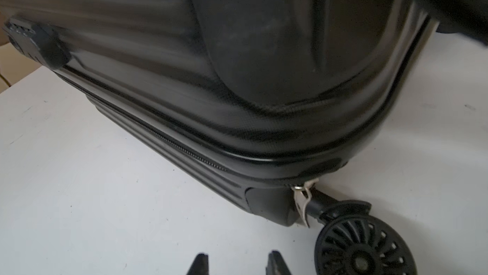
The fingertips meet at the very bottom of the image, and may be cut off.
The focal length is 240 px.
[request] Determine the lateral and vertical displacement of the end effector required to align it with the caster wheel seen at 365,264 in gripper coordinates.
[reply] 85 mm right, 47 mm down
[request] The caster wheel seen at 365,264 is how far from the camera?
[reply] about 149 mm
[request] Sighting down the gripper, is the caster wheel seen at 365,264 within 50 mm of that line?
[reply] nope
